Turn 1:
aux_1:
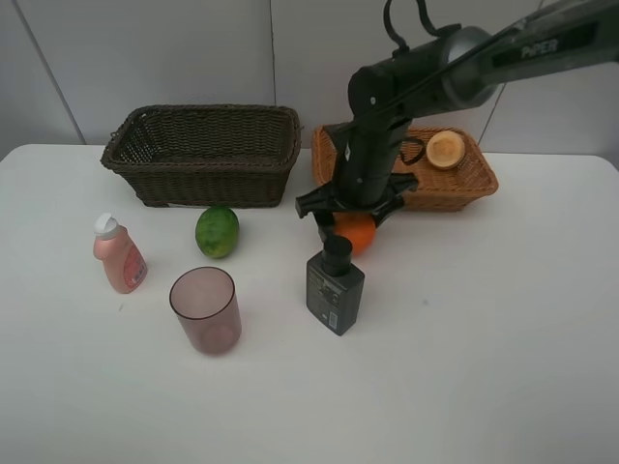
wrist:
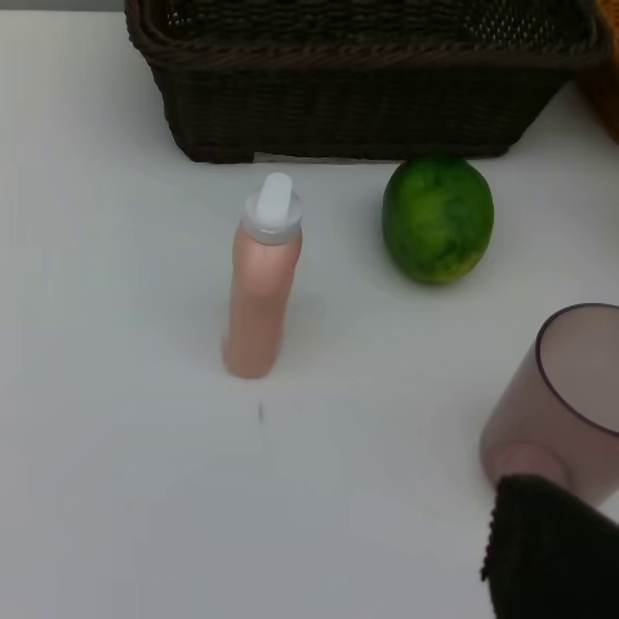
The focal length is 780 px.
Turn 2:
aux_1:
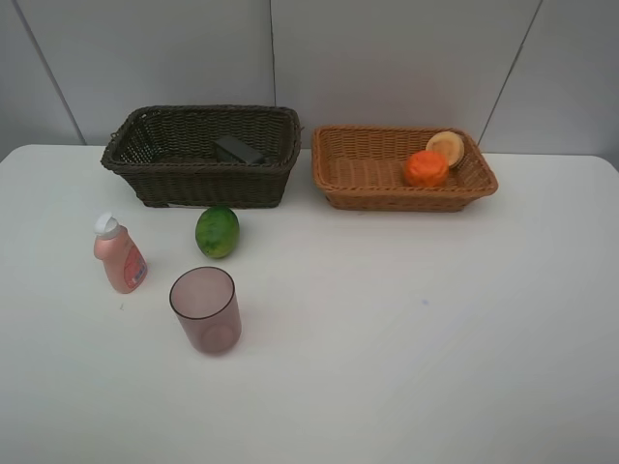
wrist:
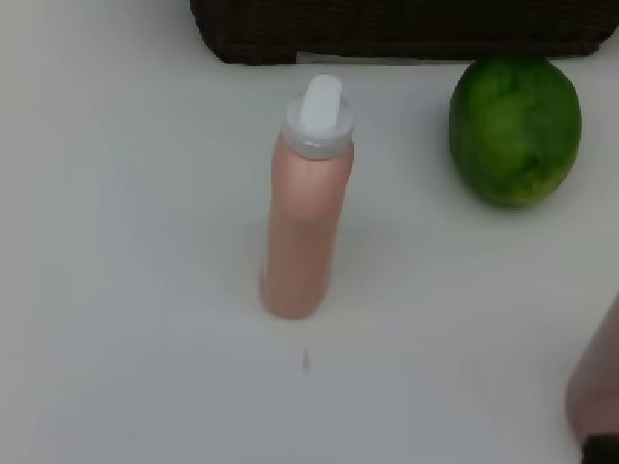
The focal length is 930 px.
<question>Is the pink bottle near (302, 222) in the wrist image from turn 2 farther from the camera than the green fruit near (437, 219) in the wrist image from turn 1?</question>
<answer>nope</answer>
